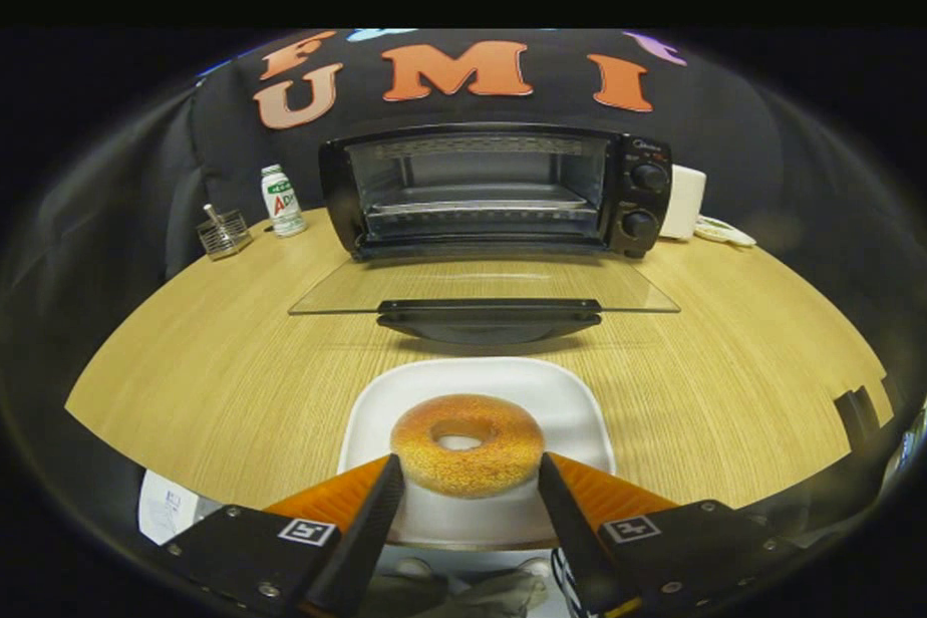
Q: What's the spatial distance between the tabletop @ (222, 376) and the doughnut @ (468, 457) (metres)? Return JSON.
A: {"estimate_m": 0.24}
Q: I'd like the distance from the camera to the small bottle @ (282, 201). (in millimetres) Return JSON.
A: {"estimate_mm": 484}
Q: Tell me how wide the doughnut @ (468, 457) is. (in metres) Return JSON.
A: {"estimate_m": 0.07}
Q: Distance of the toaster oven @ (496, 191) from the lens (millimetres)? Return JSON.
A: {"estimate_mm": 391}
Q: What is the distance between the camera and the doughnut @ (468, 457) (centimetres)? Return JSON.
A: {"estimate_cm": 14}
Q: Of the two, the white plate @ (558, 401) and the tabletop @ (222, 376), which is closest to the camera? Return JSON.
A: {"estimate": "white plate"}
